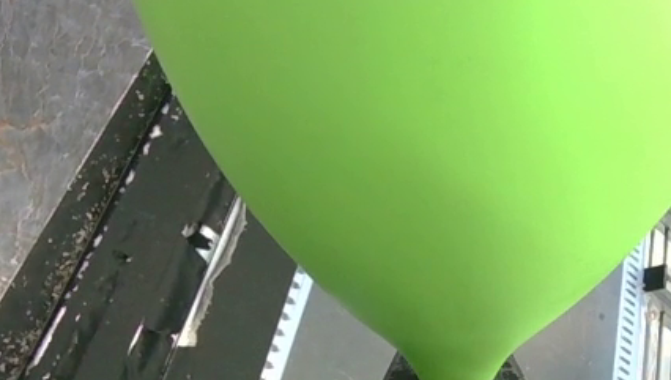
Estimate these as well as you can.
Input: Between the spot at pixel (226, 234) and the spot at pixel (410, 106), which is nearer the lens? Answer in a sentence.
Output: Pretty sure it's the spot at pixel (410, 106).
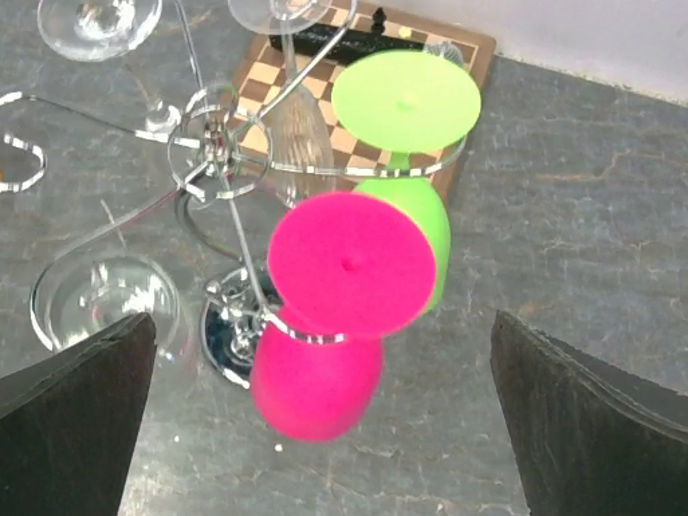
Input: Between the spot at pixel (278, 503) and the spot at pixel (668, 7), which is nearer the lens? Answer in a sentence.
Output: Pretty sure it's the spot at pixel (278, 503).
